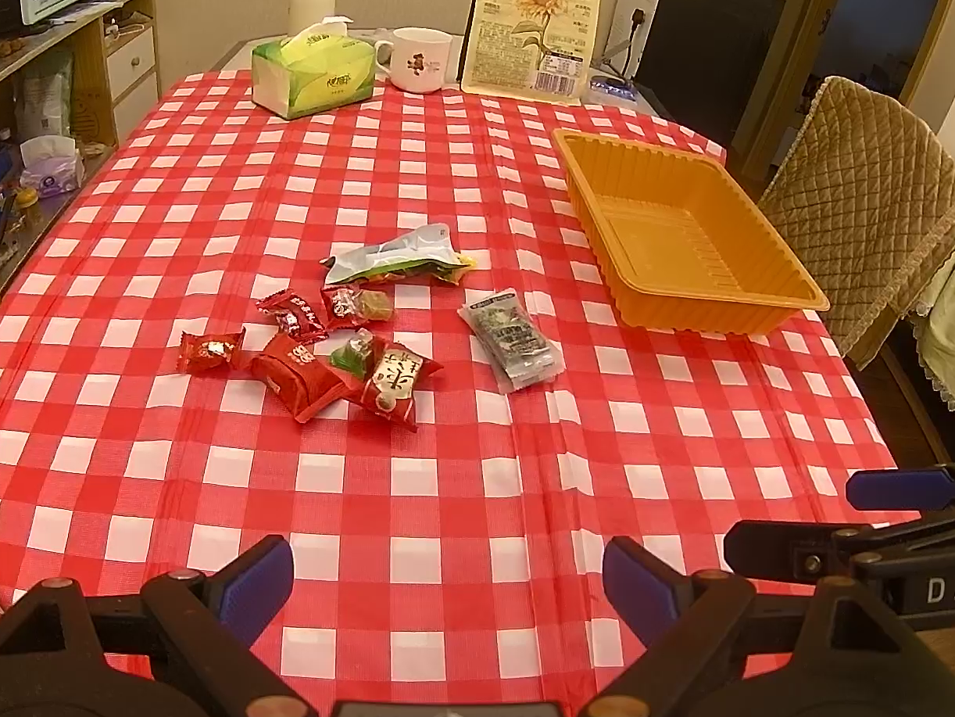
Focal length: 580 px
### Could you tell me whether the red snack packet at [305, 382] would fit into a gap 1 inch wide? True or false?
false

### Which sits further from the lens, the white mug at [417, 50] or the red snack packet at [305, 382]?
white mug

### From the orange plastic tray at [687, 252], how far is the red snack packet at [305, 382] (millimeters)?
432

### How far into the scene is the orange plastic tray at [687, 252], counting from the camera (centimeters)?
57.4

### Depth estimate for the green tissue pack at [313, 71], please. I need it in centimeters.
61.8

